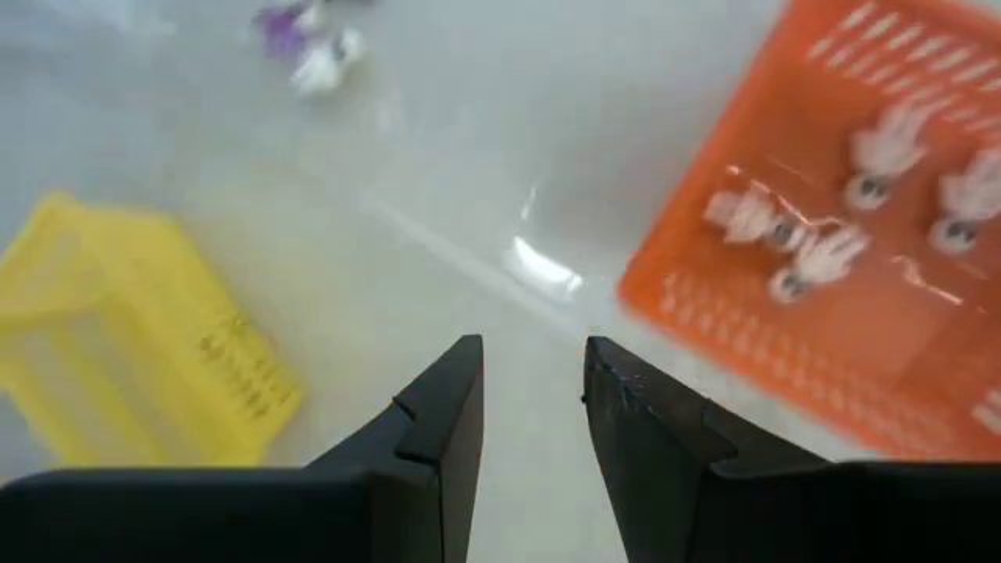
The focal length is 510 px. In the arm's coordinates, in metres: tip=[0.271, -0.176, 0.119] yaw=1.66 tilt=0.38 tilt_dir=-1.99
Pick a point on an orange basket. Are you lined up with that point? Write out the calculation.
Orange basket: pixel (845, 235)
Where the gripper would land: (612, 277)
Gap right in the picture ≈ 0.083 m
Gap up in the picture ≈ 0.022 m
Picture right, in the arm's axes = (cos(yaw), sin(yaw)) = (cos(1.66), sin(1.66)) = (-0.089, 0.996)
Picture up, in the arm's axes = (-sin(yaw), cos(yaw)) = (-0.996, -0.089)
Move = gap right × picture right + gap up × picture up = 0.083 × (-0.089, 0.996) + 0.022 × (-0.996, -0.089) = (-0.029, 0.081) m
Target = tip + move = (0.271, -0.176) + (-0.029, 0.081) = (0.242, -0.095) m
Length of the move = √((-0.029)² + 0.081²) = 0.086 m
Lined up (within 0.02 m)? 0.086 ≥ 0.02, so no
